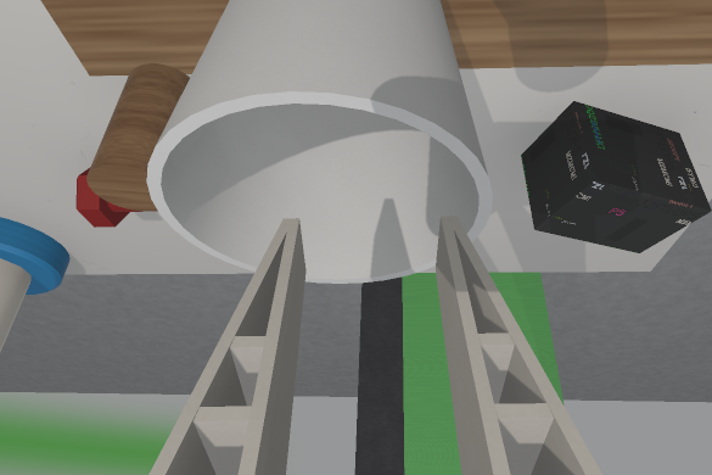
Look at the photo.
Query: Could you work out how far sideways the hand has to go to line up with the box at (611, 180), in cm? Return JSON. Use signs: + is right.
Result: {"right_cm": 10.2}
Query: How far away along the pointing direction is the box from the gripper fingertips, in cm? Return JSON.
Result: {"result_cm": 10.6}
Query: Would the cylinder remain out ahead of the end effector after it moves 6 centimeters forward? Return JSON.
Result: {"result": true}
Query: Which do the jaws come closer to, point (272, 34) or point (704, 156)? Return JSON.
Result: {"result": "point (272, 34)"}
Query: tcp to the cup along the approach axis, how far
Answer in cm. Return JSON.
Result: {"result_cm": 3.0}
